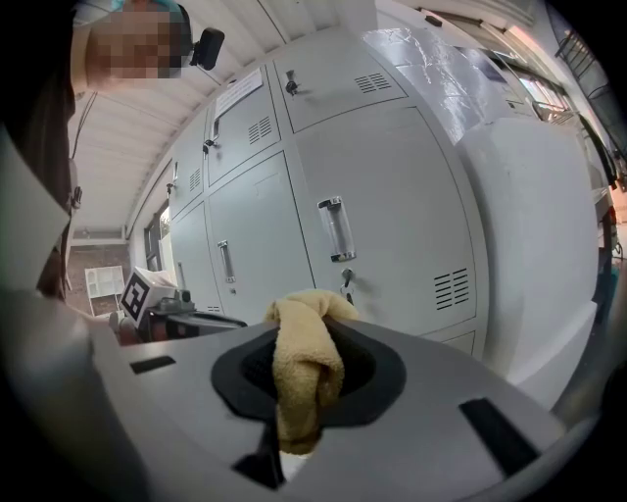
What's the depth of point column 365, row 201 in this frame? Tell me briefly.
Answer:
24 cm from the camera.
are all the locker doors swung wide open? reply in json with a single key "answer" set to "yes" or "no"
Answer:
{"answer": "no"}
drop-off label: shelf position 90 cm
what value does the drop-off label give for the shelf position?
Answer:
the label gives the shelf position as 90 cm.
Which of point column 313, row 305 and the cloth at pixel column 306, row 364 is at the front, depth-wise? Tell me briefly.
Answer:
The cloth at pixel column 306, row 364, I think.
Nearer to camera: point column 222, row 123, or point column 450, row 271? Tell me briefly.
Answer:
Point column 450, row 271.
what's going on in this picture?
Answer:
a wide-angle view from a gripper holding a yellow cloth in front of a row of grey metal lockers, with a person at the upper left whose face is blurred out.
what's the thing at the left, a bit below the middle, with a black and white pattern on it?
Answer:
a white block with a square marker
